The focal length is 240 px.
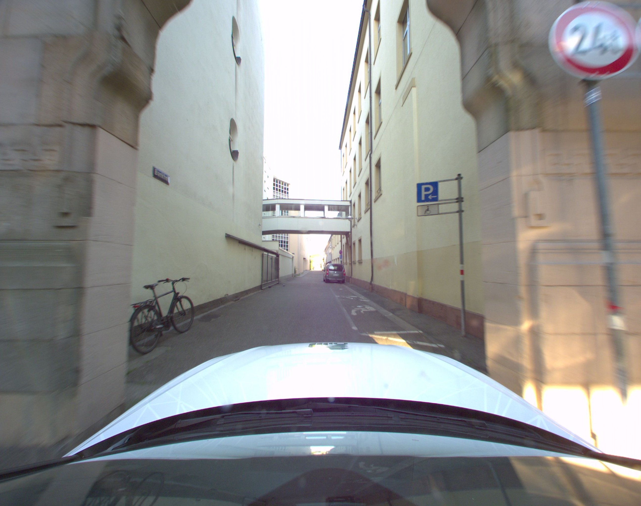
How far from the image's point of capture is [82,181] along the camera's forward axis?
1.90 meters

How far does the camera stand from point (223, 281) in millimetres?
7909

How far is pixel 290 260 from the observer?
27933 mm

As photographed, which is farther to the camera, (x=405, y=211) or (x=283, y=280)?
(x=283, y=280)

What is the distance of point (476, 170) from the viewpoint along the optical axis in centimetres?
237

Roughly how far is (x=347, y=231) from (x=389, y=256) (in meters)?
11.2

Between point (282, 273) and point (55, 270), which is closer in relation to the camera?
point (55, 270)

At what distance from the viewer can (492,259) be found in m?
2.17

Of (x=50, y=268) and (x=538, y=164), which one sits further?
(x=538, y=164)

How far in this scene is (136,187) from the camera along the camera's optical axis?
2.29 metres

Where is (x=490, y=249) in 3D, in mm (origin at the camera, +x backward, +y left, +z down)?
(-2221, -1528, -21)

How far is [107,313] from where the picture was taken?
199cm

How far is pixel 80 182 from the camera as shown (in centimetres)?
190

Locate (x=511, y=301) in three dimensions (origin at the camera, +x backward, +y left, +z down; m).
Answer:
(-1.98, -1.54, 0.41)

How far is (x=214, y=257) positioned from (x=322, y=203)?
14690mm

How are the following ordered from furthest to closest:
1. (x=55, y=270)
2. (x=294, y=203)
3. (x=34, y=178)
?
(x=294, y=203) > (x=34, y=178) > (x=55, y=270)

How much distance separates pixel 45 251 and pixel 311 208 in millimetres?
21413

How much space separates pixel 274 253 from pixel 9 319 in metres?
15.5

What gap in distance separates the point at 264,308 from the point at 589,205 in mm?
7413

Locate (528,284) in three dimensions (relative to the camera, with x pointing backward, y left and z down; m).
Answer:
(-1.88, -1.60, 0.25)

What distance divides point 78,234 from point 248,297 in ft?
29.3

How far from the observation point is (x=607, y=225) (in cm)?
199

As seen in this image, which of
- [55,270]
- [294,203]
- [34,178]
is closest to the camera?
[55,270]
